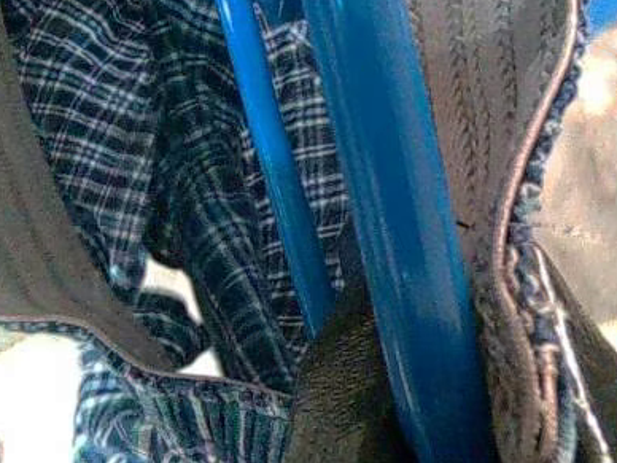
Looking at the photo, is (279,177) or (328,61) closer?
(328,61)

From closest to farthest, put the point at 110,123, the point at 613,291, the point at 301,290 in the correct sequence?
1. the point at 301,290
2. the point at 110,123
3. the point at 613,291

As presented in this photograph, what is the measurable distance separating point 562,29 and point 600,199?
0.957m

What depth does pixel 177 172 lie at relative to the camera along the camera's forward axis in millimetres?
168

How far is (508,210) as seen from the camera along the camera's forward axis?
6.4 centimetres

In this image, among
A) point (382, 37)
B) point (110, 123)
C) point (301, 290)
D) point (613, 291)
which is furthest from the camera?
point (613, 291)

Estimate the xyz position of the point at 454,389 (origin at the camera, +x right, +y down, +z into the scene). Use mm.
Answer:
(14, 15, 60)

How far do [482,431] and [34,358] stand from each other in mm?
704

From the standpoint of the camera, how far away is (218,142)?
0.545 ft

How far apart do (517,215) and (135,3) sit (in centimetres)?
13.7

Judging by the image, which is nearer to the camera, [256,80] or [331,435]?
[331,435]

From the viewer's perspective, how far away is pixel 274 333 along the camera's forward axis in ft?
0.460

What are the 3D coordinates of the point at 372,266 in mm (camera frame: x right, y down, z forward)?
(6, 3, 60)

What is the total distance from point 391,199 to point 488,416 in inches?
0.89

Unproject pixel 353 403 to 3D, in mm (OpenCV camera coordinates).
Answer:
(5, 17, 65)

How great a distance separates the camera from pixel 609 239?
920mm

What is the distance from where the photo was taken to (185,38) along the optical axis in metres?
0.169

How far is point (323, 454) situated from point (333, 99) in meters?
0.033

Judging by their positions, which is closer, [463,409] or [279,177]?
[463,409]

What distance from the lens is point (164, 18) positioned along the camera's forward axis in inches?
6.64

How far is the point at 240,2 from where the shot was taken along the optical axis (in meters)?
0.136

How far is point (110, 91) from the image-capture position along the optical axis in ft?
0.561

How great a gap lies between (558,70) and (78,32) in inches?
5.44
